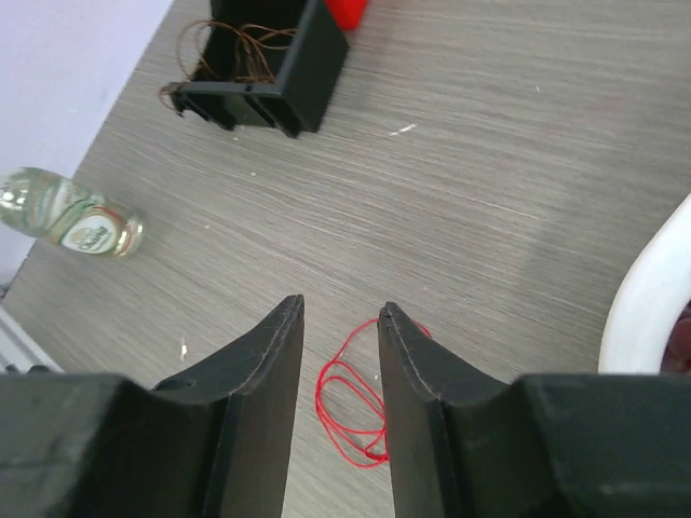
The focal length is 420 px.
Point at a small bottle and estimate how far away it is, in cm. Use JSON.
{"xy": [44, 205], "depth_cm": 38.4}
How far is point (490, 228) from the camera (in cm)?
32.1
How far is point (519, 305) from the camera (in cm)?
29.8
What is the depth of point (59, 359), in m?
0.47
